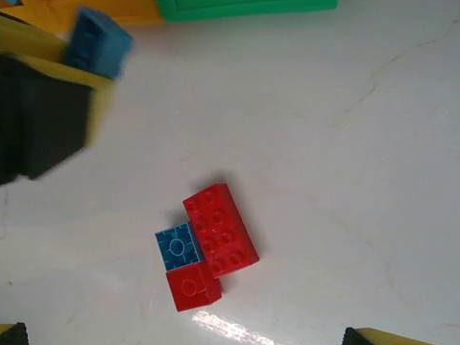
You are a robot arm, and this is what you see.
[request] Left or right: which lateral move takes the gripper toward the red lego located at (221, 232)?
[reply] Right
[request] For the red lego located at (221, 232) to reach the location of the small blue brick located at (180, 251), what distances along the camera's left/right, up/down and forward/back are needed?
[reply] Left 1.2 in; down 0.6 in; forward 0.6 in
